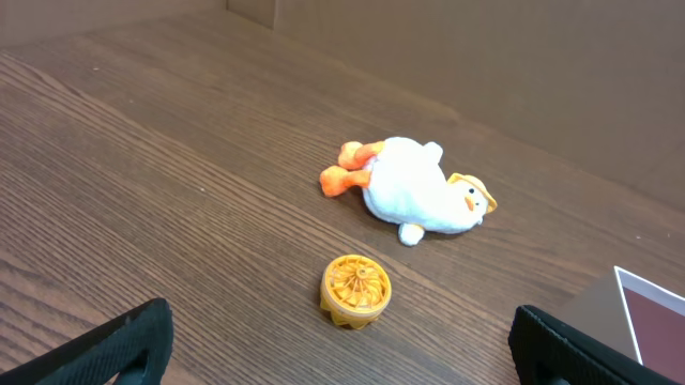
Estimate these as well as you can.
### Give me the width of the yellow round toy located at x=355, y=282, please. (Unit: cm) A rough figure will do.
About 5 cm.

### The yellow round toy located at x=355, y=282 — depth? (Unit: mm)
About 250 mm.

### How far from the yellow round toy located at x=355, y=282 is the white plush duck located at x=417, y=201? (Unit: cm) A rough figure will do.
About 10 cm.

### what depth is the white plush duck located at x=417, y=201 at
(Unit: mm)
About 309 mm.

